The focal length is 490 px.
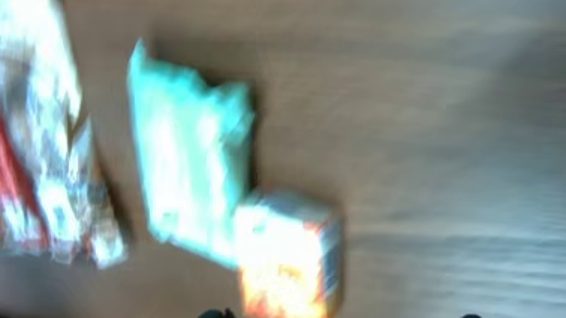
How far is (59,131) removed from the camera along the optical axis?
13.51 inches

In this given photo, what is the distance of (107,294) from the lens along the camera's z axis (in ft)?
1.42

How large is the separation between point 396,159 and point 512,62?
72 millimetres

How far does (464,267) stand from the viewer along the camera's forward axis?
0.774 ft

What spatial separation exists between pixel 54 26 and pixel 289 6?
6.56 inches

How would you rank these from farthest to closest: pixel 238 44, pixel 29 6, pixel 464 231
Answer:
pixel 29 6, pixel 238 44, pixel 464 231

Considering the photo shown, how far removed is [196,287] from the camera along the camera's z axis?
0.36 metres

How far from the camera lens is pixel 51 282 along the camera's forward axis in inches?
18.77

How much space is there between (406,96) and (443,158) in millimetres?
34

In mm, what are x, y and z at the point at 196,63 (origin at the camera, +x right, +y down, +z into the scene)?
(-46, -53, 277)

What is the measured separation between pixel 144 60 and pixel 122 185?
115 millimetres

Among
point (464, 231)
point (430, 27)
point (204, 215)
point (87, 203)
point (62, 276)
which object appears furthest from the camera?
point (62, 276)

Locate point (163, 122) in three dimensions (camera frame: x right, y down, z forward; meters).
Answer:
(-0.062, -0.020, 0.270)

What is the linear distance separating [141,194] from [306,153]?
14.4cm

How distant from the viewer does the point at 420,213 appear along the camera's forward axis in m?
0.24

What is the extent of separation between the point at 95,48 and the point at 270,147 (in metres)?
0.13

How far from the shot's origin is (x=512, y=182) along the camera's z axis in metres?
0.21

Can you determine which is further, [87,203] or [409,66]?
[87,203]

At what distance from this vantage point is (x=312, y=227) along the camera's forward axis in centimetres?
25.3

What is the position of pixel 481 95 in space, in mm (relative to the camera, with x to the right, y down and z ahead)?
(85, -27, 199)

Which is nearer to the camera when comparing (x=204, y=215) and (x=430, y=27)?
(x=430, y=27)

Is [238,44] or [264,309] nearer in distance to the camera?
[238,44]

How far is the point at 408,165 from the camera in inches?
9.10
